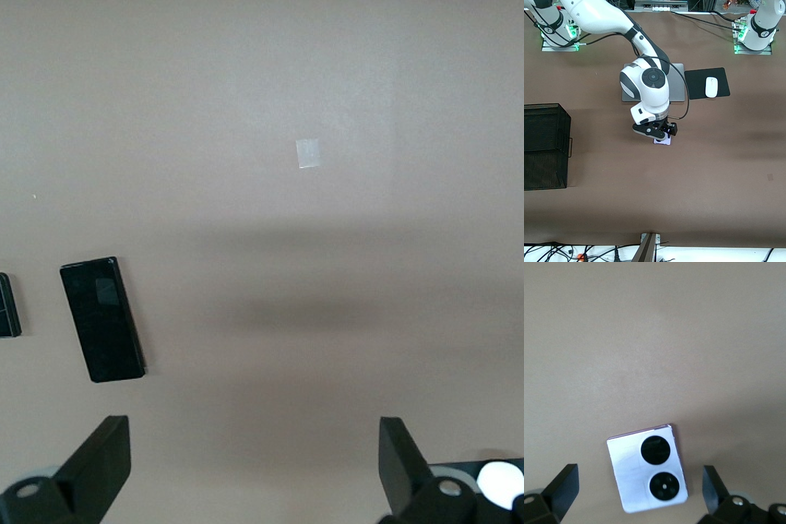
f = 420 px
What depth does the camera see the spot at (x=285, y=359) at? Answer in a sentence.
The range from the camera to the spot at (x=285, y=359) is 52.1 centimeters.
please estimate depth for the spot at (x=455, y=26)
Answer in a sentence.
The estimated depth of the spot at (x=455, y=26) from the camera is 41.7 centimeters.
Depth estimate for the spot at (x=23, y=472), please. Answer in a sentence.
The estimated depth of the spot at (x=23, y=472) from the camera is 60.8 centimeters.
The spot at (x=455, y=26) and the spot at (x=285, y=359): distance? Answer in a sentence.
A straight line from the spot at (x=455, y=26) to the spot at (x=285, y=359) would be 40.8 centimeters long.
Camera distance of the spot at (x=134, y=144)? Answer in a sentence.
The image puts the spot at (x=134, y=144) at a depth of 48.5 centimeters.
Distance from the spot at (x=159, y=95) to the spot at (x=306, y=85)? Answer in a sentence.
The straight-line distance between the spot at (x=306, y=85) and the spot at (x=159, y=95) is 16.1 centimeters.
